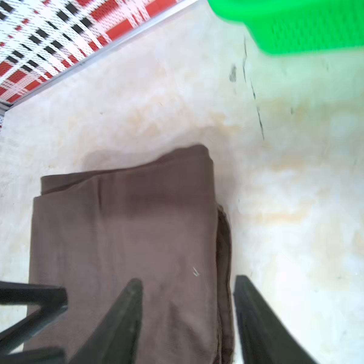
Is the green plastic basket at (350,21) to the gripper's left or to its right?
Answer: Measured against the claw, the green plastic basket at (350,21) lies right.
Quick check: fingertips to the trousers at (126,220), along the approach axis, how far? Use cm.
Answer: In the gripper's forward direction, the gap from the tips to the trousers at (126,220) measures 13.8 cm.
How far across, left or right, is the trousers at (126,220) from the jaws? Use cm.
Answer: Measured left/right from the fingertips, the trousers at (126,220) sits 7.3 cm to the left.
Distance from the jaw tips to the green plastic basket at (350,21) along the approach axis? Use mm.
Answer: To be level with the green plastic basket at (350,21), the gripper must still advance 150 mm.
